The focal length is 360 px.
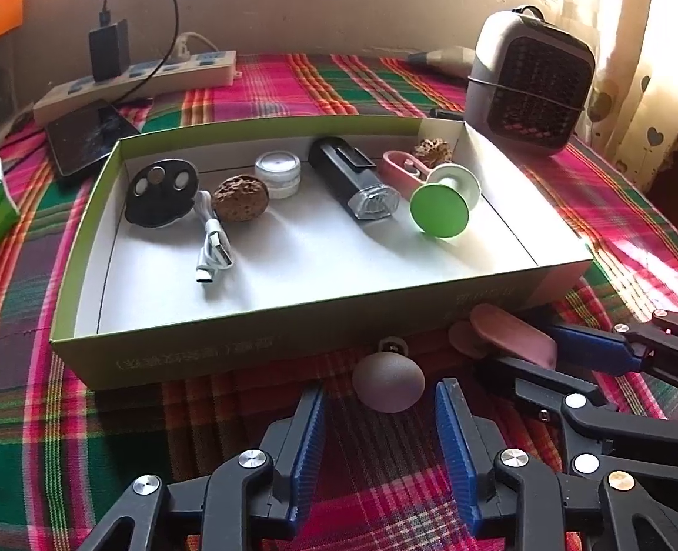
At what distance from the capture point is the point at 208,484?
0.069 metres

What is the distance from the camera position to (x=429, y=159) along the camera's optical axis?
0.723 ft

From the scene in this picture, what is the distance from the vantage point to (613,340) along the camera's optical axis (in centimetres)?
12.1

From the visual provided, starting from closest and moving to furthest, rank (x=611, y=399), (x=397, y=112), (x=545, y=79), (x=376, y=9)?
(x=611, y=399) < (x=545, y=79) < (x=397, y=112) < (x=376, y=9)

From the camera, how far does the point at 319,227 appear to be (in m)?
0.195

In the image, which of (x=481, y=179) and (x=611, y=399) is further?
(x=481, y=179)

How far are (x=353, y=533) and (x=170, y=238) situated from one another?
0.530 ft

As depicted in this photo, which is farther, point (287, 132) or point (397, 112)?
point (397, 112)

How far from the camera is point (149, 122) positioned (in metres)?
0.277

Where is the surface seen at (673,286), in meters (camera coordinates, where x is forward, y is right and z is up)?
(0.208, 0.279, -0.004)

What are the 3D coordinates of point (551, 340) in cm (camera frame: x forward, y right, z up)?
(13.6, 9.2, -2.7)

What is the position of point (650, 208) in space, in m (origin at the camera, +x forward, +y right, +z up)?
(0.302, 0.357, 0.087)

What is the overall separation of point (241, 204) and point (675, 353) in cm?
20.8

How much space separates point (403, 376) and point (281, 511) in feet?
0.214

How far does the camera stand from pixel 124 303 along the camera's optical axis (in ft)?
0.488

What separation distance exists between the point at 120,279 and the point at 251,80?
30.3 centimetres

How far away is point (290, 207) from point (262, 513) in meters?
0.166

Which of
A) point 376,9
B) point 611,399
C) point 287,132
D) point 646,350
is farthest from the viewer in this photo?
point 376,9

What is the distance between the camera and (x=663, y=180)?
672 mm

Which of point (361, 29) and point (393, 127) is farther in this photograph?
point (361, 29)

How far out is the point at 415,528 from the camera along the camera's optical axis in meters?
0.100

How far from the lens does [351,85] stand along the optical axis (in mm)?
375

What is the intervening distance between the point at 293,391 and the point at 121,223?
0.143 meters
